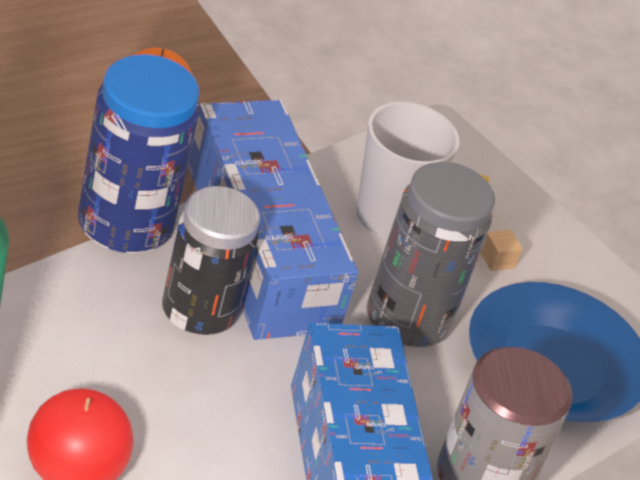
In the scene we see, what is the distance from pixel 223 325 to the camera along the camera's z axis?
1412mm

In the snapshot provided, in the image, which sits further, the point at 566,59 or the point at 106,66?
the point at 566,59

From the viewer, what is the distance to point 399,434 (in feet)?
4.23

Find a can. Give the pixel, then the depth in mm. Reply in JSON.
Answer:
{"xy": [506, 418], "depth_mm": 1276}

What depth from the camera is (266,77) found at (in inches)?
109.79

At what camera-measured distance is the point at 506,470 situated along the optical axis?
131.1 centimetres

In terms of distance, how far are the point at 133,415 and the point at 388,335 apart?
19.8cm

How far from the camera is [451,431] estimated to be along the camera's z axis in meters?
1.34

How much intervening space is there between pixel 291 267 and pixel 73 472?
25.1cm

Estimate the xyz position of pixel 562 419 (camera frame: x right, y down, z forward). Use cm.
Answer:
(17.2, 12.8, 129.3)

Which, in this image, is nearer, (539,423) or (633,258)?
(539,423)

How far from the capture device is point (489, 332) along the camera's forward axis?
1471 millimetres

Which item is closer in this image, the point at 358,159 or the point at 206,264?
the point at 206,264

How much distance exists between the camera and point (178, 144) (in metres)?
1.39

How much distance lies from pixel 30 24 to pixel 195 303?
39.5 cm

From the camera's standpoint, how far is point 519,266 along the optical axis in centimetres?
155.4

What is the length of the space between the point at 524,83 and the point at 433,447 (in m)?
1.60

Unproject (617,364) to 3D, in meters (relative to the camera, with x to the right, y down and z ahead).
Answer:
(0.242, 0.101, 1.479)
